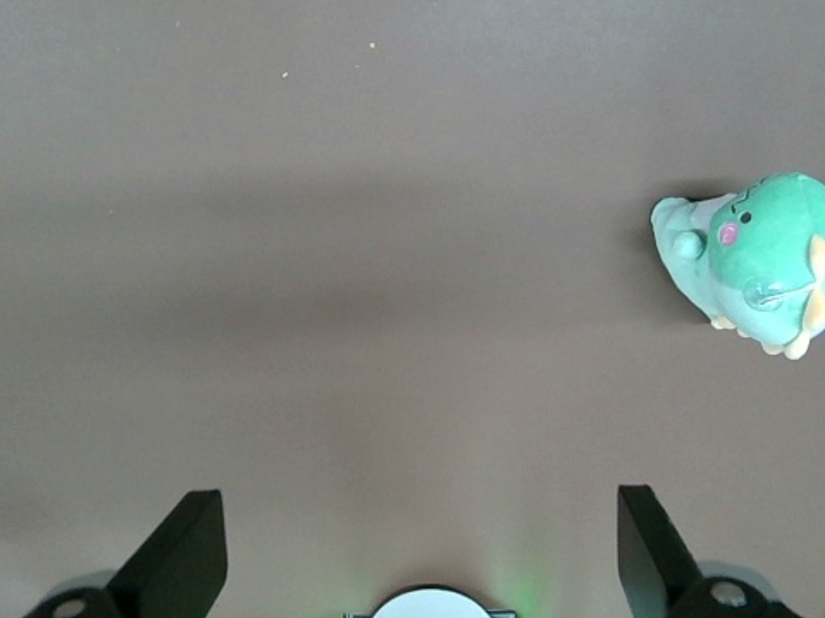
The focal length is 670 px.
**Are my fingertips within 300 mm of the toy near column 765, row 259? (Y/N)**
N

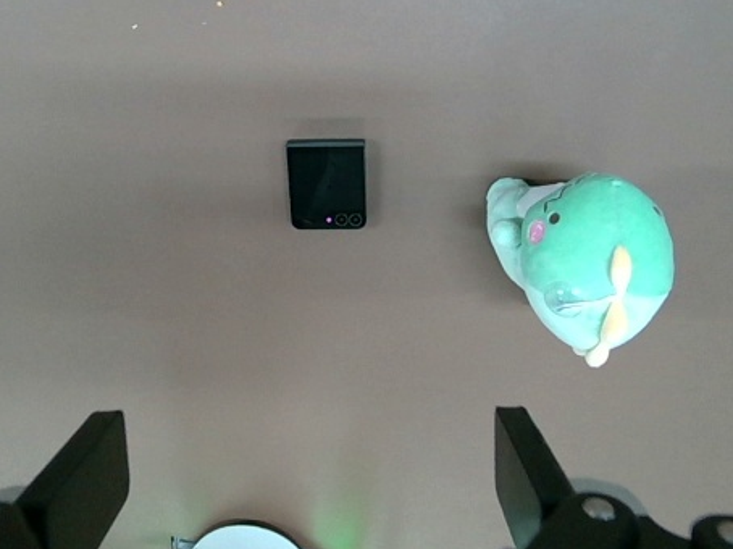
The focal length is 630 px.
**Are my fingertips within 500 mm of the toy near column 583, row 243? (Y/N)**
Y

